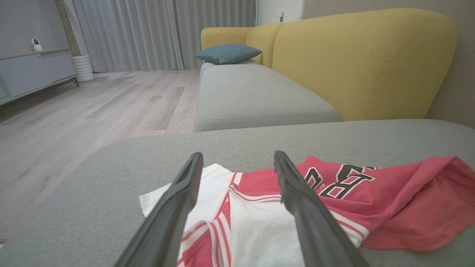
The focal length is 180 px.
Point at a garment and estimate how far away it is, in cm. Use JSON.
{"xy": [401, 207], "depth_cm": 20.1}
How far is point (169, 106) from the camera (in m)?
1.691
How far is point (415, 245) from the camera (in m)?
0.189
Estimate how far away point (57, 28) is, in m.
2.398
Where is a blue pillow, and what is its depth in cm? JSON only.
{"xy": [231, 53], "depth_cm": 161.3}
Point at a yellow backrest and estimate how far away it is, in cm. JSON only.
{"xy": [370, 58], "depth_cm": 59.1}
